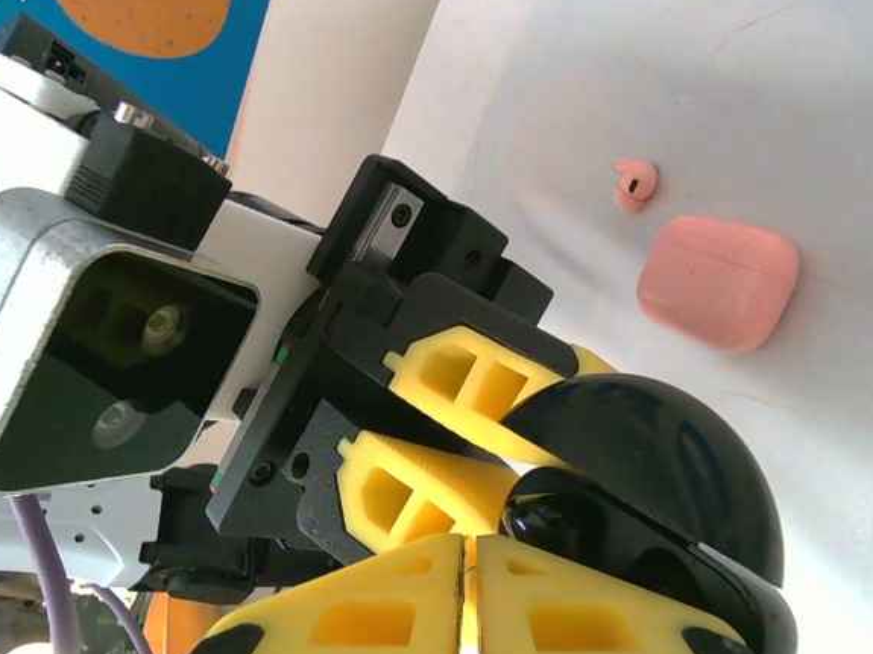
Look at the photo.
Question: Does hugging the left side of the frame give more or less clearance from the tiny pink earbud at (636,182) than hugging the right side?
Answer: more

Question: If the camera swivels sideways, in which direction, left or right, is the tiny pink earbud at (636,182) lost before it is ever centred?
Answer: left

